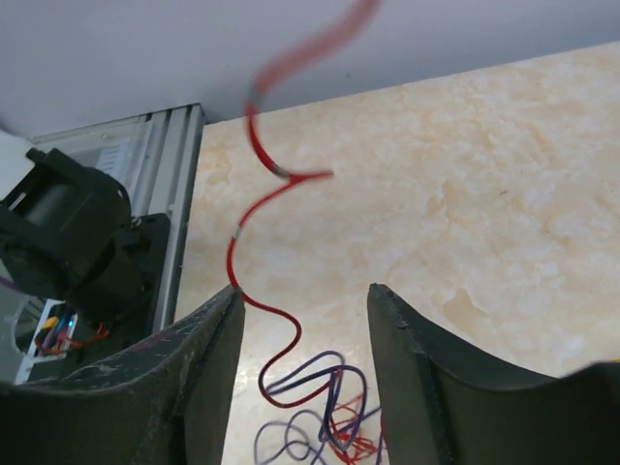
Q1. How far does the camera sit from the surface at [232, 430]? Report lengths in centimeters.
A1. 30.3 centimeters

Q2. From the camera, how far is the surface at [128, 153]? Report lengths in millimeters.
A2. 546 millimeters

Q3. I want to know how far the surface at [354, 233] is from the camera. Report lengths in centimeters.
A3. 39.5 centimeters

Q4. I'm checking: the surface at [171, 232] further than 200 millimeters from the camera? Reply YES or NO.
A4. YES

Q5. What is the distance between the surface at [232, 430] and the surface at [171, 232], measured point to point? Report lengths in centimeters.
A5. 21.8 centimeters

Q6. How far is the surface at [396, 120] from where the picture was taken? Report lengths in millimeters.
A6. 489 millimeters

